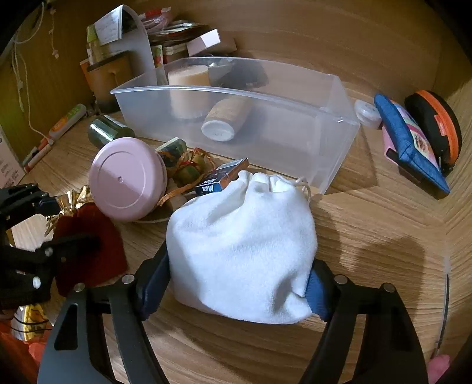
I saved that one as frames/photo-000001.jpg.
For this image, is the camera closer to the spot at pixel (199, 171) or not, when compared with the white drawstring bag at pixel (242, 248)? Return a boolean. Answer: false
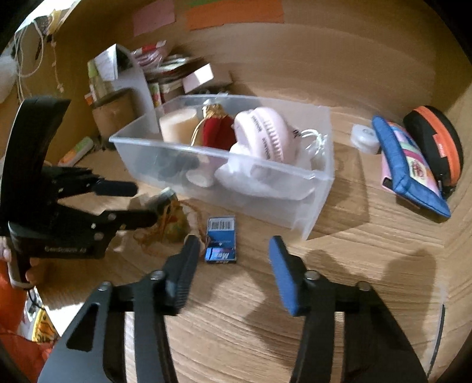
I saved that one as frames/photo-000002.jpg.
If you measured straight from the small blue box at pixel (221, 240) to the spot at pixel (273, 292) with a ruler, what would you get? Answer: 6.5 centimeters
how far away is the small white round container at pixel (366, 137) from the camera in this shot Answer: 24.7 centimeters
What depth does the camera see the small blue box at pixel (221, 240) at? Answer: 16.1 centimeters
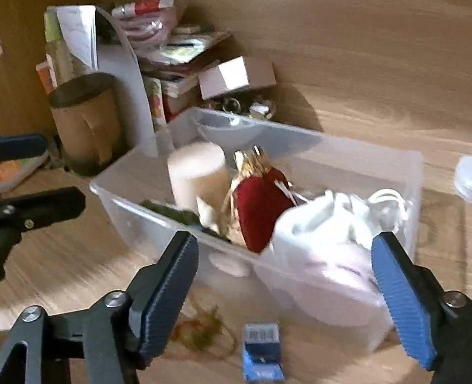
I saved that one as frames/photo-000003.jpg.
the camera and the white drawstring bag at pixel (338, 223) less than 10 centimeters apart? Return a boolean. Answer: false
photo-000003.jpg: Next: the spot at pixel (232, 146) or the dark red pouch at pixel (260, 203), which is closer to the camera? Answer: the dark red pouch at pixel (260, 203)
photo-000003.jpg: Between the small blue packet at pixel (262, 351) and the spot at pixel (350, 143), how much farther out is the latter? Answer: 7.2 centimeters
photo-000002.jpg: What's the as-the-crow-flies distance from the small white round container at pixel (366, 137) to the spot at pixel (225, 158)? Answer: 27.6 centimeters
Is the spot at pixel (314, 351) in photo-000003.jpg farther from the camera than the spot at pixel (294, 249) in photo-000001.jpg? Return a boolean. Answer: true
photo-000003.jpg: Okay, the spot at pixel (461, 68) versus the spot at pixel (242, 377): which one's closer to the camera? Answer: the spot at pixel (242, 377)
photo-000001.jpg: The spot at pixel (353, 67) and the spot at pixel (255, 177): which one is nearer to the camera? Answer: the spot at pixel (255, 177)
